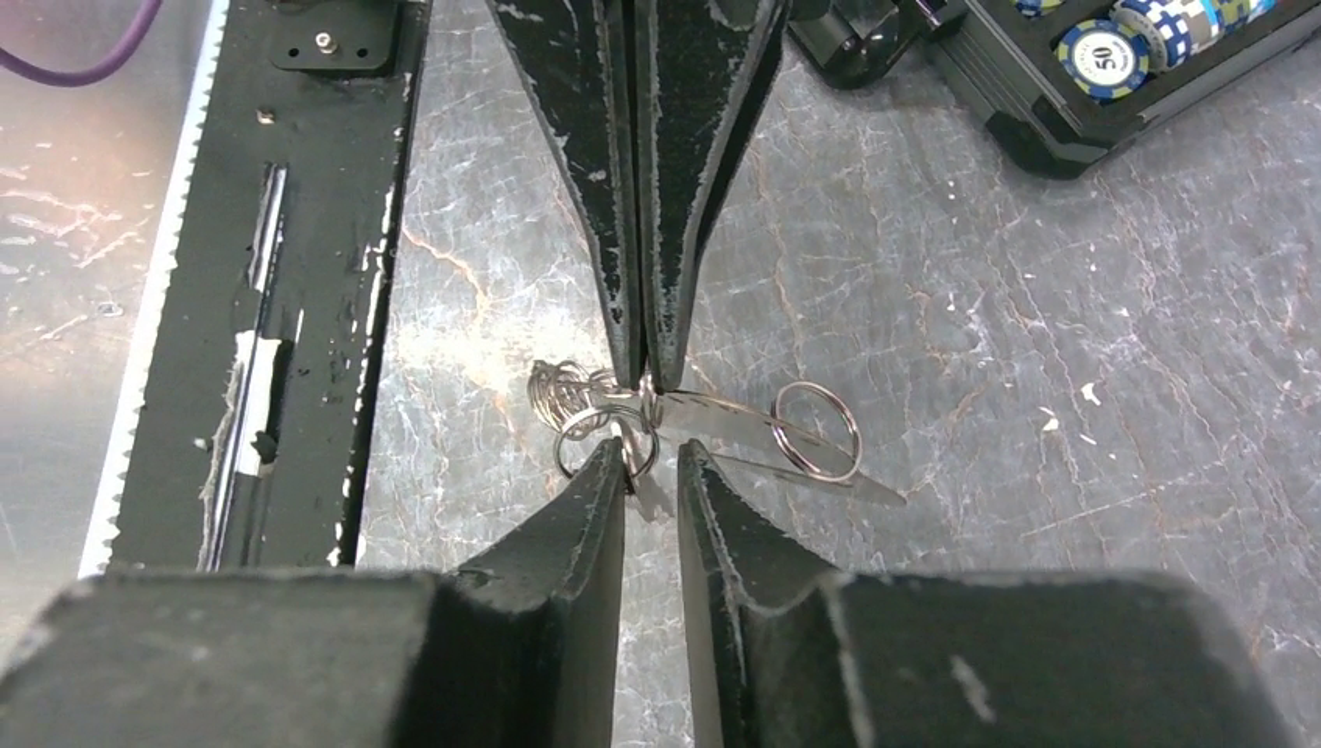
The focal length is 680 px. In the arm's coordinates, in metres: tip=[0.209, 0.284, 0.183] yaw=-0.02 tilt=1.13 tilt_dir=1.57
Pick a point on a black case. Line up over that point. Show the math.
Black case: at (1056, 131)
Where the gripper would land: (663, 501)
Error right in the picture: about 0.178 m
Error up in the picture: about 0.160 m
Picture right, in the arm's axes = (cos(yaw), sin(yaw)) = (cos(-0.02), sin(-0.02)) = (1.000, -0.020)
Picture up, in the arm's axes = (-sin(yaw), cos(yaw)) = (0.020, 1.000)
Move = error right * picture right + error up * picture up = 0.178 * (1.000, -0.020) + 0.160 * (0.020, 1.000) = (0.181, 0.156) m
Goal = tip + move = (0.209, 0.284) + (0.181, 0.156) = (0.390, 0.440) m
Length of the move = sqrt(0.181^2 + 0.156^2) = 0.239 m
Lined up before moving (within 0.02 m)? 0.239 >= 0.02, so no
